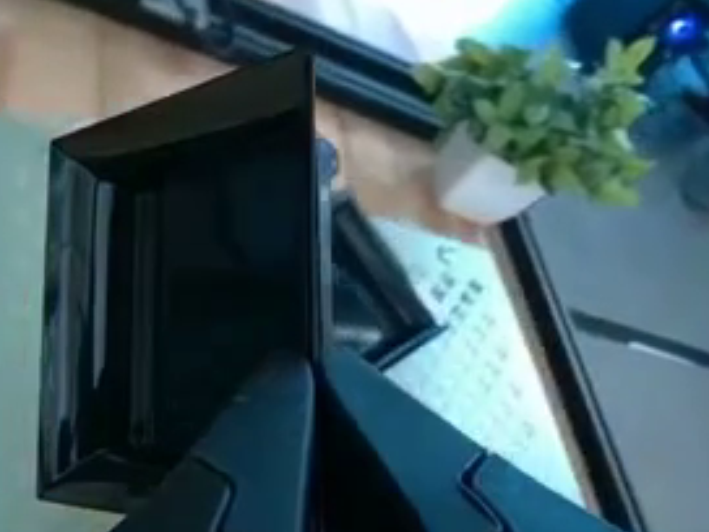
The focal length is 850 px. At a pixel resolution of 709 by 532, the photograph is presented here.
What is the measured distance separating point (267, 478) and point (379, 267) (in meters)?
0.234

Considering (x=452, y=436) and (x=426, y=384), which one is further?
(x=426, y=384)

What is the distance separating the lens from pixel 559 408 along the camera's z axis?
0.619 m

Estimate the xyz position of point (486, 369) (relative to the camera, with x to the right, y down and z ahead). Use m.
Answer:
(0.049, 0.039, 0.335)

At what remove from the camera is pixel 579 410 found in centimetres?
61.7

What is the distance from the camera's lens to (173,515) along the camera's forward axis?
6.3cm

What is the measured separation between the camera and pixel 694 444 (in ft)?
7.995

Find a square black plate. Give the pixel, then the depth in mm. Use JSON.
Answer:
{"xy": [178, 285], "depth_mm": 137}

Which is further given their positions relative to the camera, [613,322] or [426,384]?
[613,322]

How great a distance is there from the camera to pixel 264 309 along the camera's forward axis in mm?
127

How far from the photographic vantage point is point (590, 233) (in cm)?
283.5

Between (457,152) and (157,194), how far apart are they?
0.526 metres

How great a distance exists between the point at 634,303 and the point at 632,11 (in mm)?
1446

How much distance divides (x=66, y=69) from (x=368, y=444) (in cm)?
48.4

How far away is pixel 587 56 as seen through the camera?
3.711 metres

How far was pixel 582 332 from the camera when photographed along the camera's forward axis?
7.967ft

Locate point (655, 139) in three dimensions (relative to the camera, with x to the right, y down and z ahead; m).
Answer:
(1.218, -0.520, 3.650)
